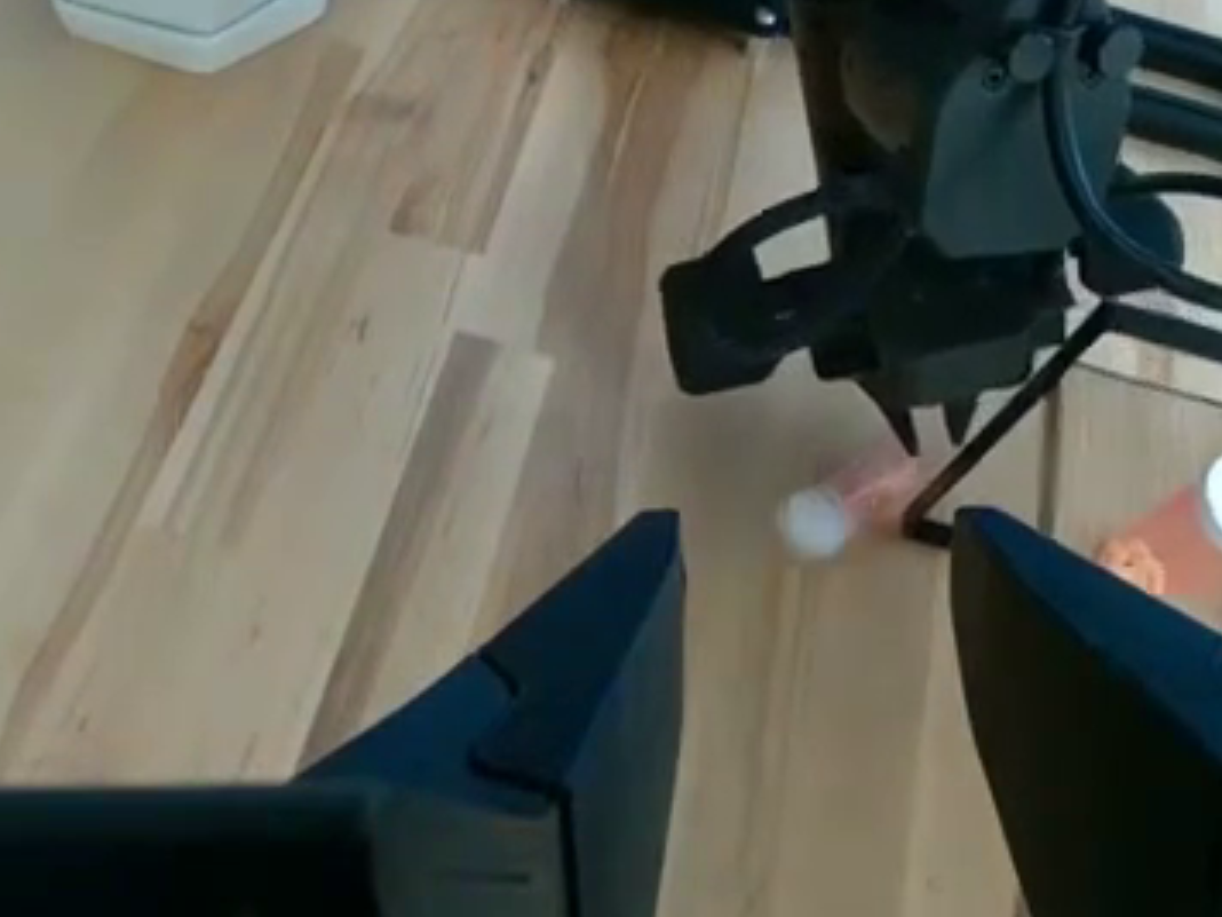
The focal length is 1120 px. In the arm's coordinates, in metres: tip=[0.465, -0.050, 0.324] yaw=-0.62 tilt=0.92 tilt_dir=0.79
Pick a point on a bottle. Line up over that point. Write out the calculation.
Bottle: pixel (852, 506)
Spot straight below the gripper: (573, 892)
Error right in the image ~ 0.109 m
Error up in the image ~ 0.152 m
Image right, in the arm's axes = (cos(yaw), sin(yaw)) = (cos(-0.62), sin(-0.62)) = (0.814, -0.581)
Image up, in the arm's axes = (-sin(yaw), cos(yaw)) = (0.581, 0.814)
Move = error right * image right + error up * image up = 0.109 * (0.814, -0.581) + 0.152 * (0.581, 0.814) = (0.177, 0.060) m
New position = tip + move = (0.465, -0.050) + (0.177, 0.060) = (0.642, 0.010) m
Distance to move = sqrt(0.177**2 + 0.060**2) = 0.187 m
Already lined up (within 0.02 m)? 0.187 >= 0.02, so no
